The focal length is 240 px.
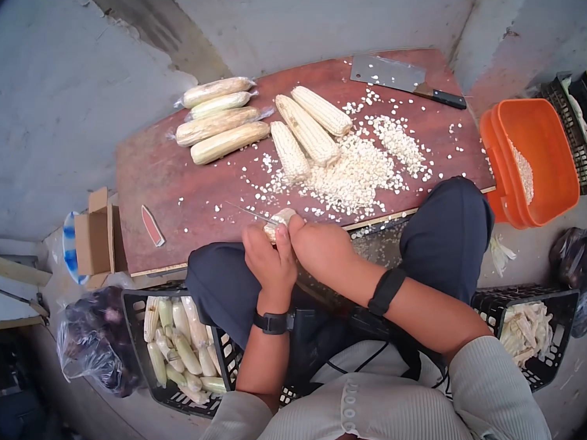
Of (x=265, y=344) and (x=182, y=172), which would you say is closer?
(x=265, y=344)

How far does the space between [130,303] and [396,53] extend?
1.089 m

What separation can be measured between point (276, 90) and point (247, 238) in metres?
0.362

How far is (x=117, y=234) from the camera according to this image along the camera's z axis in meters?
0.680

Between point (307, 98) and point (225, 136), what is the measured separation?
186mm

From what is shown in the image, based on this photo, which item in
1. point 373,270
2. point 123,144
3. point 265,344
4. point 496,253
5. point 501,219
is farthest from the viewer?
point 496,253

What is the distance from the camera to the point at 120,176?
0.555 meters

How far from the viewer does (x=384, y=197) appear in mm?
458

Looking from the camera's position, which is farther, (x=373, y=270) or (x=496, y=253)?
(x=496, y=253)

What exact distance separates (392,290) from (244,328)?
260 mm

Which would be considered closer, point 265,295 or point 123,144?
point 265,295

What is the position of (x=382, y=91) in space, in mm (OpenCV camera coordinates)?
(202, -293, 459)

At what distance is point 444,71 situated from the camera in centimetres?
43.1

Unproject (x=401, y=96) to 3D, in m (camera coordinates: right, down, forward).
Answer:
(0.245, -0.282, 0.454)

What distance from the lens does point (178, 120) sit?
0.540 meters

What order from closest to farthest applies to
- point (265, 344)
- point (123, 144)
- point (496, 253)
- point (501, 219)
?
point (265, 344), point (501, 219), point (123, 144), point (496, 253)

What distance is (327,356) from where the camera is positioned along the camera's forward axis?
409 millimetres

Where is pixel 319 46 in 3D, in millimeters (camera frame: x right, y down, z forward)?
(60, -413, 459)

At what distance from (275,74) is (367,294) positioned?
1.707 ft

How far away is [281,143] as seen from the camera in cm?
45.1

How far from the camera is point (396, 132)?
17.81 inches

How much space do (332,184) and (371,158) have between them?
0.325ft

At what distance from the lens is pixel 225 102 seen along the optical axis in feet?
1.555
